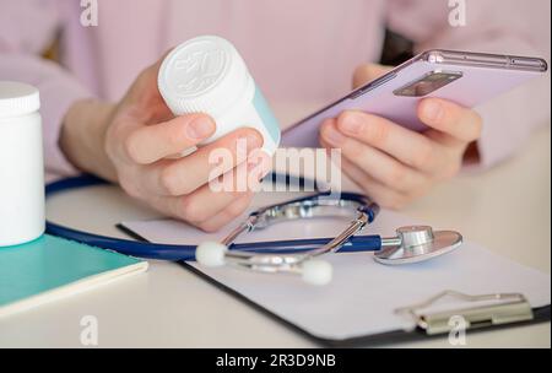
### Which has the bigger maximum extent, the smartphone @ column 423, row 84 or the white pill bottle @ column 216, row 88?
smartphone

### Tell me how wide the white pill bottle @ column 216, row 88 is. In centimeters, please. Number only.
5.2

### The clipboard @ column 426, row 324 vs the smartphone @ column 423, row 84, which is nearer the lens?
clipboard

